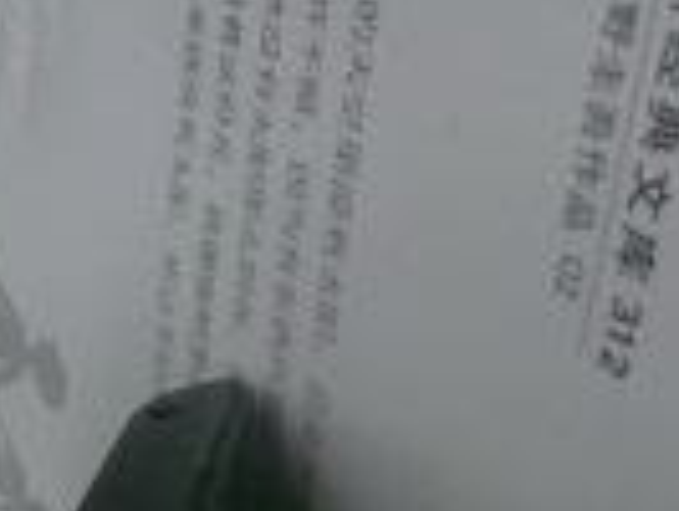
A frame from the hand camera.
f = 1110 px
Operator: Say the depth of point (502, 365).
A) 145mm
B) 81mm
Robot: B) 81mm
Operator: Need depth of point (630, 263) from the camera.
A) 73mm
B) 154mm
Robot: A) 73mm
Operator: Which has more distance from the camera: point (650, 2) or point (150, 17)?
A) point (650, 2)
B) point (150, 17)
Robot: B) point (150, 17)
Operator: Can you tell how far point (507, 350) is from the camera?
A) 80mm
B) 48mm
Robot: A) 80mm
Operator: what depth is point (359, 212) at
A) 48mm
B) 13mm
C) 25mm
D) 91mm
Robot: D) 91mm
